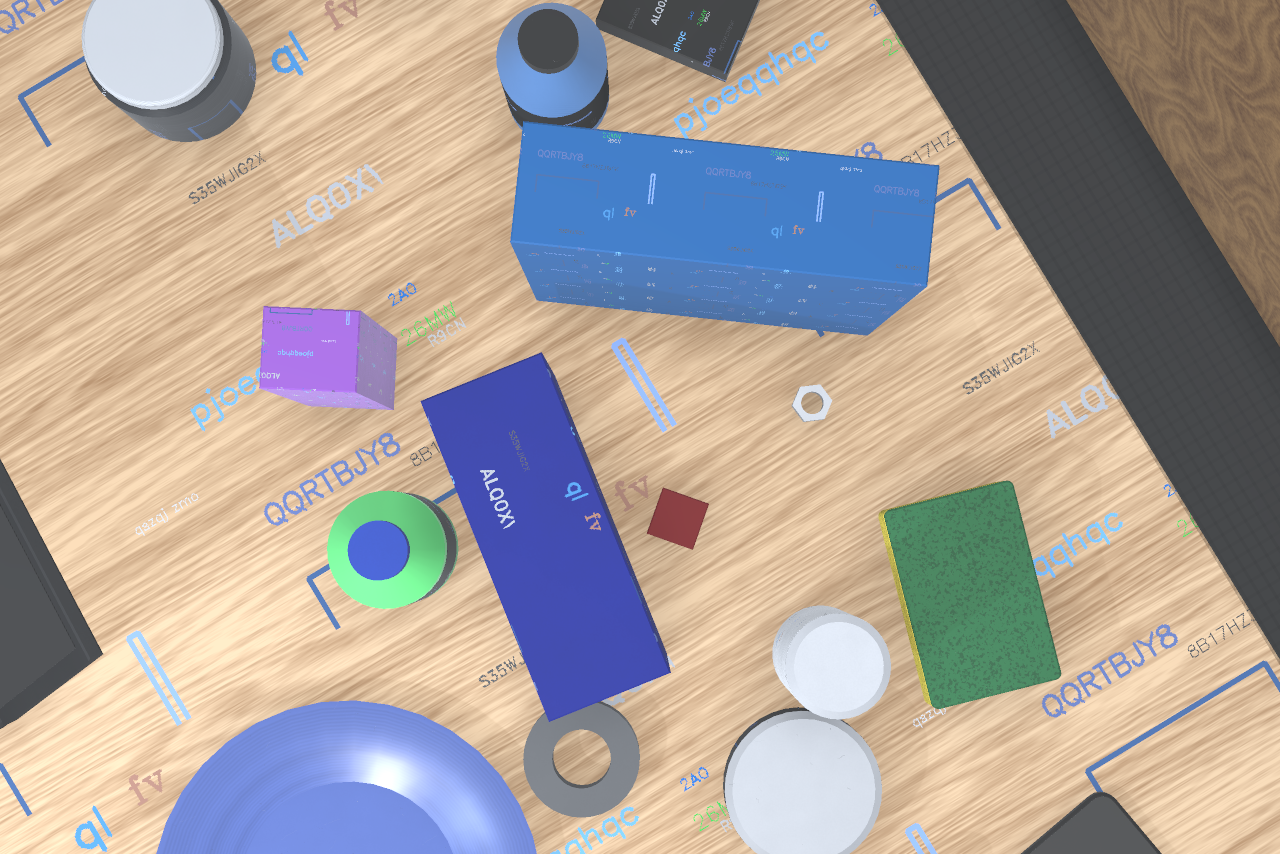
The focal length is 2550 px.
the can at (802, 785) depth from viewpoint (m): 1.38
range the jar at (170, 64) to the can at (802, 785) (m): 0.51
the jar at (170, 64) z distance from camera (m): 1.31
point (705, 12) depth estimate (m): 1.40
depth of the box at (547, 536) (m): 1.22
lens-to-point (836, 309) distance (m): 1.28
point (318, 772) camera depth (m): 1.40
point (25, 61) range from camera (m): 1.43
